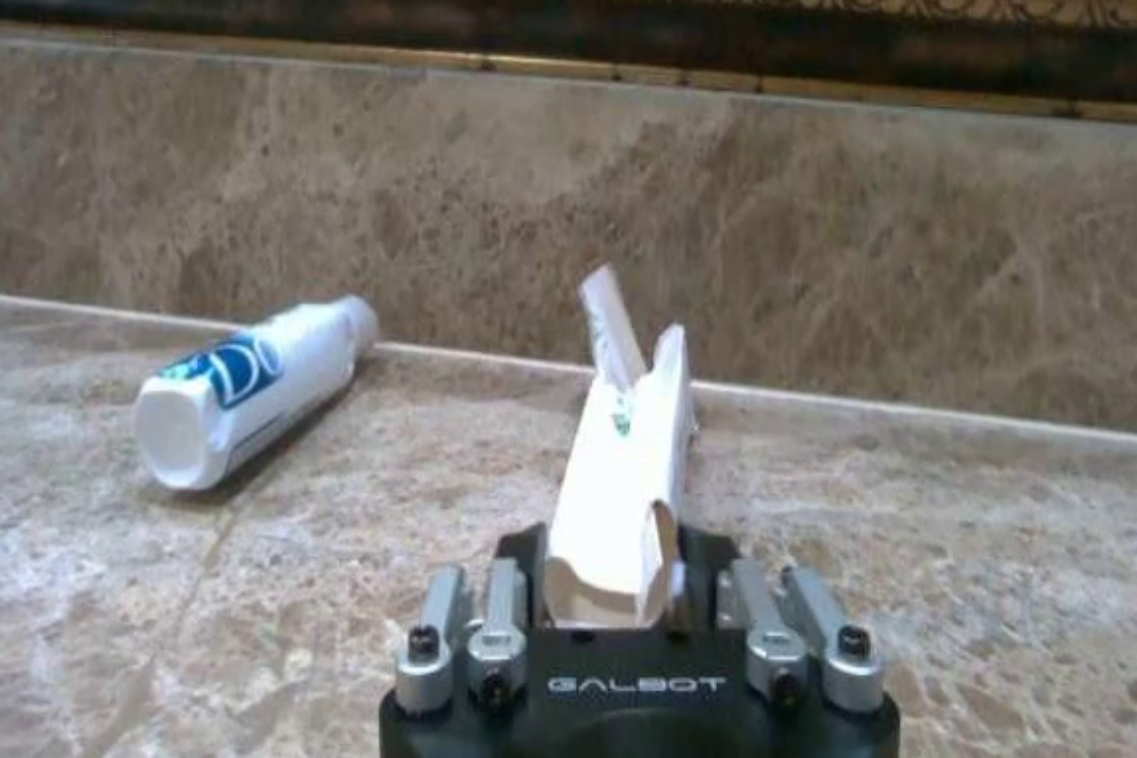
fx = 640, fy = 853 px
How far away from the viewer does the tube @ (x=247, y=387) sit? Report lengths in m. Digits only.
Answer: 0.253
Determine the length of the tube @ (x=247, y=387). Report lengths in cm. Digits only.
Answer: 12.6
